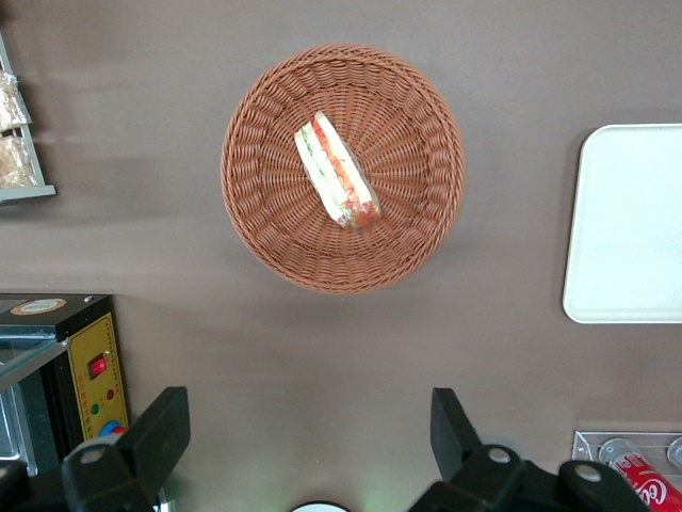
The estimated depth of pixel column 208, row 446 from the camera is 66.3 cm.
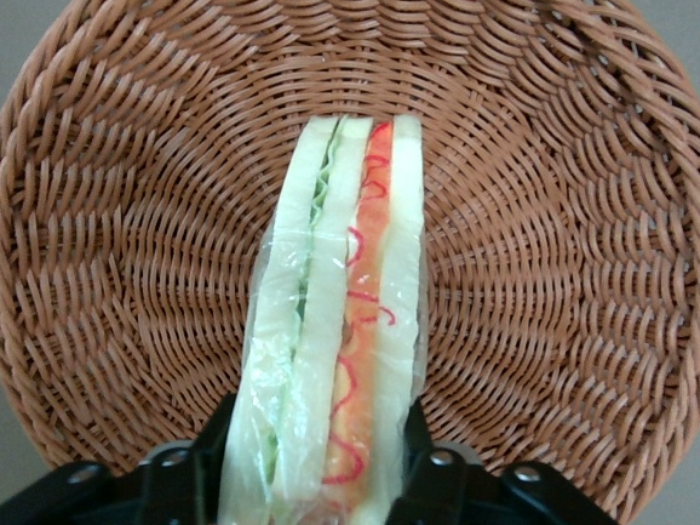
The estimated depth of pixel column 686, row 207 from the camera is 16.5 cm.
